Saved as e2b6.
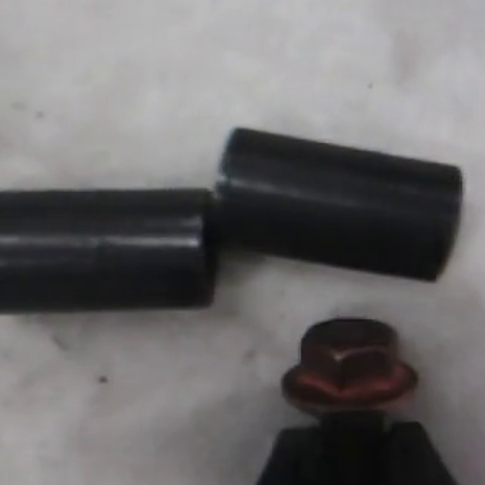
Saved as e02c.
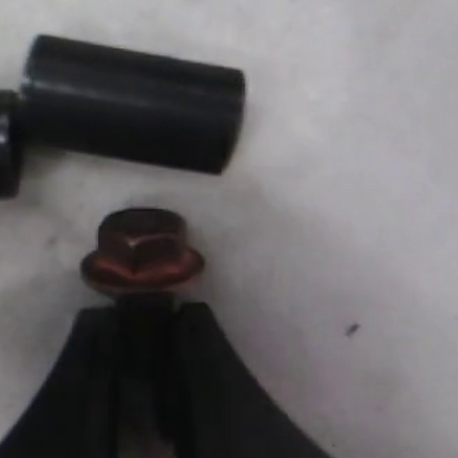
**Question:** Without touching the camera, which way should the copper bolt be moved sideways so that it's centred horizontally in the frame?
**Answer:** Right.

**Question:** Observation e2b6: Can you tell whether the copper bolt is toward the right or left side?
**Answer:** Right.

